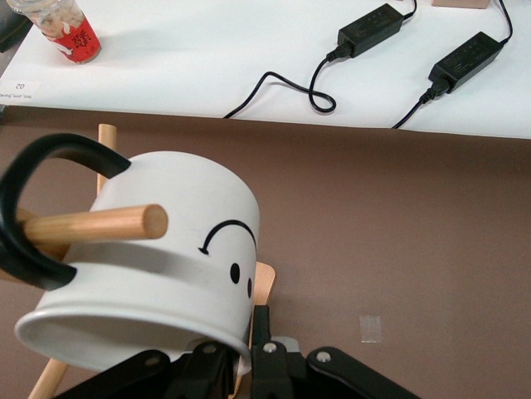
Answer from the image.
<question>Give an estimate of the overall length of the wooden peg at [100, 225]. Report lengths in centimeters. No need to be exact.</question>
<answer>5 cm.</answer>
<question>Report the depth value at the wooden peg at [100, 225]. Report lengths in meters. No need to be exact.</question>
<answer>0.10 m.</answer>
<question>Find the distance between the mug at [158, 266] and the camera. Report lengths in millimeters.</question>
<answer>116 mm.</answer>
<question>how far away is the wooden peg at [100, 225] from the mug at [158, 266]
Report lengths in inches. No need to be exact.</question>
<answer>1 in.</answer>
